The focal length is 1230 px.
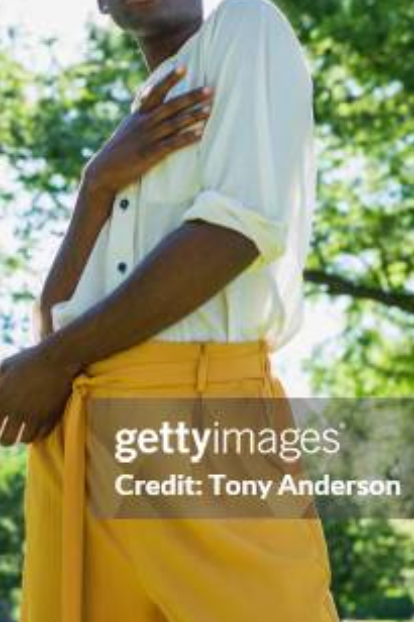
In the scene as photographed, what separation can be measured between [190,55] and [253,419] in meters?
0.73

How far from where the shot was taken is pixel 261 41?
2216 millimetres

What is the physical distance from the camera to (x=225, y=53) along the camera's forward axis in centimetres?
224

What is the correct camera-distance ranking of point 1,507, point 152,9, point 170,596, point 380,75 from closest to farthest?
point 170,596
point 152,9
point 380,75
point 1,507

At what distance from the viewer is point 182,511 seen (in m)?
2.07

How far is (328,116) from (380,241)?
10.1ft

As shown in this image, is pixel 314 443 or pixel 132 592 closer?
pixel 132 592

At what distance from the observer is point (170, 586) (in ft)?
6.71

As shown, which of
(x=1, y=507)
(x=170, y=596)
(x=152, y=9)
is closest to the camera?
(x=170, y=596)

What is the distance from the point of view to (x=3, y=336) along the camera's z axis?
17.7 meters

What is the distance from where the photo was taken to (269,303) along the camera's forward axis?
87.7 inches

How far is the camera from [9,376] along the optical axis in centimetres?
221

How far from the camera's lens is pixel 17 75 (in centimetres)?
1733

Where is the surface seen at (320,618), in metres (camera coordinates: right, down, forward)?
(0.18, 0.49, 2.00)

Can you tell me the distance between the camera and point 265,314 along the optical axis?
2218 mm

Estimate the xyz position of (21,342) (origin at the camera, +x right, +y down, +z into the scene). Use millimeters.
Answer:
(-2668, 447, 17623)

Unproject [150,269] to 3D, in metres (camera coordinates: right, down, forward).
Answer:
(-0.10, -0.07, 2.07)

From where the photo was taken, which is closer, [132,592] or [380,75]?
[132,592]

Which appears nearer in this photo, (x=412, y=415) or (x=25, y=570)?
(x=25, y=570)

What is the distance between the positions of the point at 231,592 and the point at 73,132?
14.2 metres

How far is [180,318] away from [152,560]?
407mm

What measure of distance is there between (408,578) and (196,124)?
193ft

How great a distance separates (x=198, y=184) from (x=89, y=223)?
0.25 m
